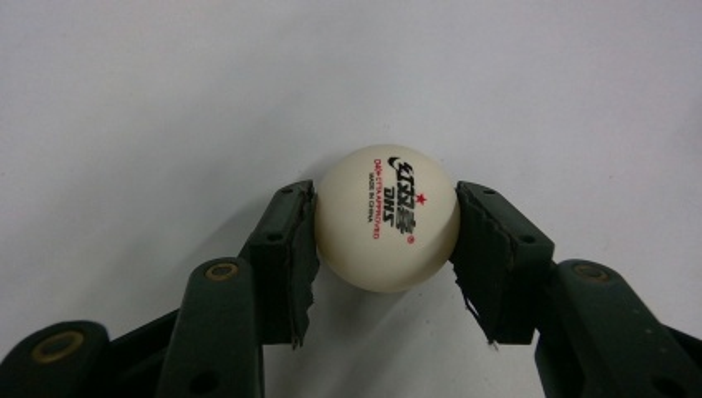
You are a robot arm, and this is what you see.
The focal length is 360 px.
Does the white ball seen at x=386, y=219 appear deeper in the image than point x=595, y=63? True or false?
false
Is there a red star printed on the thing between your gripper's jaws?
Yes, there is.
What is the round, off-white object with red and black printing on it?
It is a table tennis ball.
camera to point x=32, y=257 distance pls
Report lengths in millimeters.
108
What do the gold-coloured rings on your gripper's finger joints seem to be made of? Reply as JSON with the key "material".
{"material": "metal"}
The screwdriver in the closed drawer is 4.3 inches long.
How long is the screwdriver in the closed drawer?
The screwdriver in the closed drawer is 4.3 inches long.
